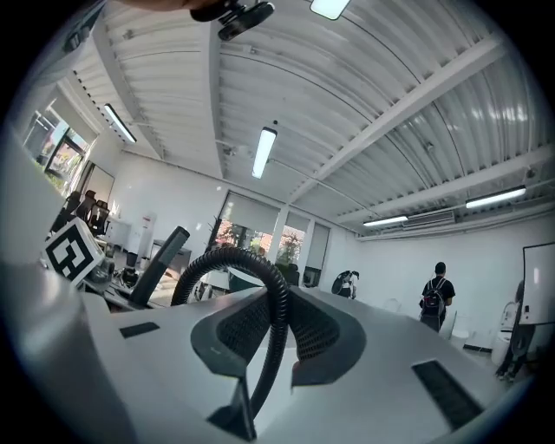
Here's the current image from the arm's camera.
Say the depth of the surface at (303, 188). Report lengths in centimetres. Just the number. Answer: 280.3
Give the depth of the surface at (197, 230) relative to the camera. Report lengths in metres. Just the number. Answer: 2.971
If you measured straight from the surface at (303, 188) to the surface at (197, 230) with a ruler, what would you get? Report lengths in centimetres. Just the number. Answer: 276.0
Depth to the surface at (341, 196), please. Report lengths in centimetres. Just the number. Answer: 288.9
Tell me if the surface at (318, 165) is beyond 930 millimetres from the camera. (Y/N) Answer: Y
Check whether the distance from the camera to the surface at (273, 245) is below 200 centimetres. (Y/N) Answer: N
